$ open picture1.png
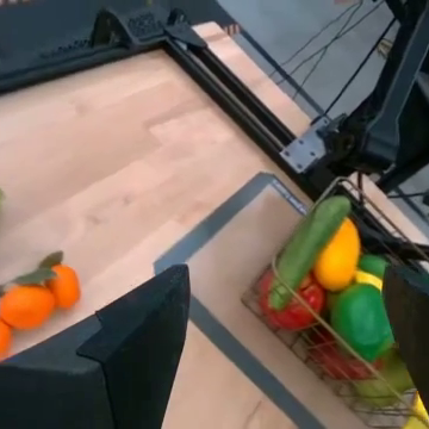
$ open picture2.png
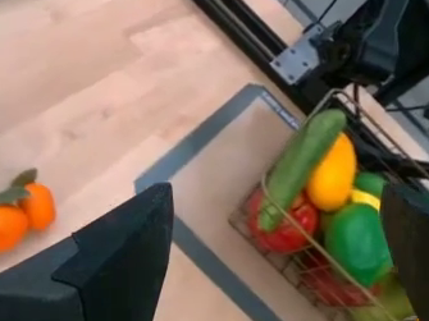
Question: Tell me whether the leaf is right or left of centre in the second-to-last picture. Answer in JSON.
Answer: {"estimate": "left"}

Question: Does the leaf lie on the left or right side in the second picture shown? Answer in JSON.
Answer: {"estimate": "left"}

